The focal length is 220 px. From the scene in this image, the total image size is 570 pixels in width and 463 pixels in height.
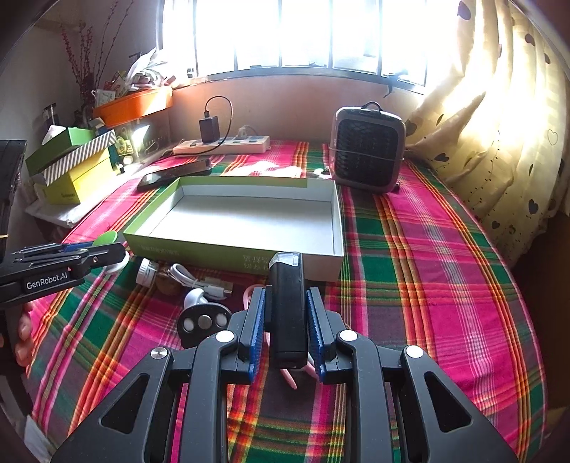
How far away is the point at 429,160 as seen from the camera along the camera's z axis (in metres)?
0.47

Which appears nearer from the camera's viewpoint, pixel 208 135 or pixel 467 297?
pixel 467 297

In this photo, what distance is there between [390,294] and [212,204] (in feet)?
0.85

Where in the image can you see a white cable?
[195, 283]

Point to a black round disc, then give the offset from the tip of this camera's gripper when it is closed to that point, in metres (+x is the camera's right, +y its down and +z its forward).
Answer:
(203, 322), offset (-0.059, 0.024, 0.014)

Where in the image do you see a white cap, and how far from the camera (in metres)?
(146, 271), 0.180 metres

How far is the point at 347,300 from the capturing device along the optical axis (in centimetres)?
18.7

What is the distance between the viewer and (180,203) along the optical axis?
313 mm

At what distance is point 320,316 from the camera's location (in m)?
0.09

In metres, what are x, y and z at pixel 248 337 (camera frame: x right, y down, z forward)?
(-0.013, 0.037, 0.075)

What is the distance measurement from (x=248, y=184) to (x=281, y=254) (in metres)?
0.20

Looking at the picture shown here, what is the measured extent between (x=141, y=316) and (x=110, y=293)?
62 millimetres

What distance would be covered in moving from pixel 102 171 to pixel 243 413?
2.023 feet

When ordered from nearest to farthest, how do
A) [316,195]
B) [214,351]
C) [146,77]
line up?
[214,351] → [316,195] → [146,77]

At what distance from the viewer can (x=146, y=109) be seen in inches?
17.69

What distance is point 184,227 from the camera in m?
0.27

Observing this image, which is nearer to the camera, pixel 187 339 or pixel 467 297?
pixel 187 339

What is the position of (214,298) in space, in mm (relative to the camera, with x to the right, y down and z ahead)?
(-59, 52, 178)

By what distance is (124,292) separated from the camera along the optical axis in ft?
0.62

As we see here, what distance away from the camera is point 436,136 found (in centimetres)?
40.0

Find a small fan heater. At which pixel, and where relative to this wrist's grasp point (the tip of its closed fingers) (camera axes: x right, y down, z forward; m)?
[367,153], offset (0.125, -0.164, 0.166)
